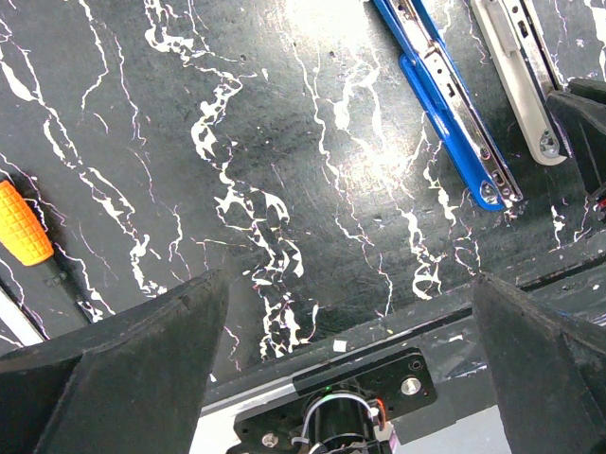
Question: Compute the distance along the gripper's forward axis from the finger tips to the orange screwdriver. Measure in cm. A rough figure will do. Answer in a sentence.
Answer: For the fingertips to be even with the orange screwdriver, the arm must advance 11 cm.

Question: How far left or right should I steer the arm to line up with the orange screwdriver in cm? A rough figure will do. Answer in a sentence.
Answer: The left/right gap between the gripper fingers and the orange screwdriver measures 24 cm left.

